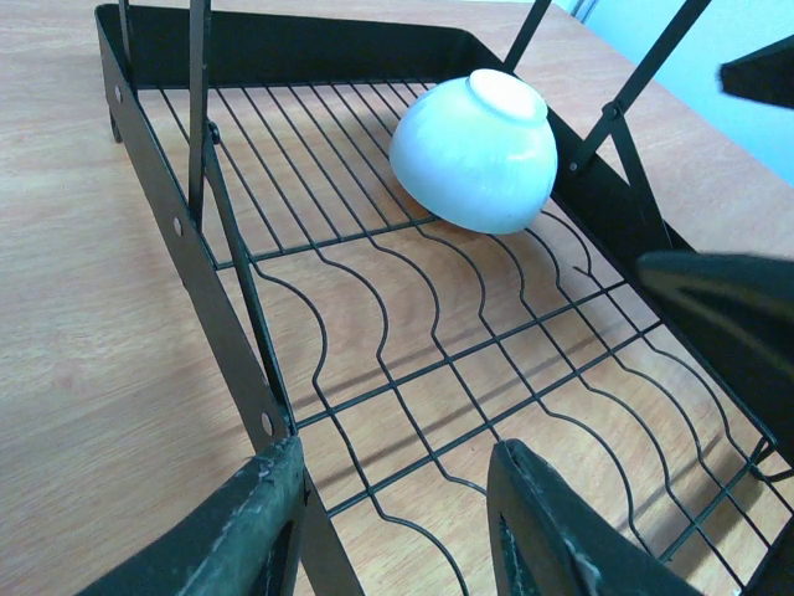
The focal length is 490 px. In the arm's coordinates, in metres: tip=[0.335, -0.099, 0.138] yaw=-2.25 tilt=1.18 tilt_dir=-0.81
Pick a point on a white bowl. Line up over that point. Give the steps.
White bowl: pixel (473, 152)
Spot straight below the gripper: (329, 543)
Error right in the image: about 0.062 m
Error up in the image: about 0.217 m
Image right, in the arm's axes = (cos(yaw), sin(yaw)) = (cos(-2.25), sin(-2.25)) = (-0.628, -0.778)
Image up, in the arm's axes = (-sin(yaw), cos(yaw)) = (0.778, -0.628)
Move = error right * image right + error up * image up = 0.062 * (-0.628, -0.778) + 0.217 * (0.778, -0.628) = (0.130, -0.185) m
Goal = tip + move = (0.335, -0.099) + (0.130, -0.185) = (0.465, -0.284) m
Length of the move = sqrt(0.130^2 + (-0.185)^2) = 0.226 m
Lined up already (within 0.02 m)? 0.226 >= 0.02, so no
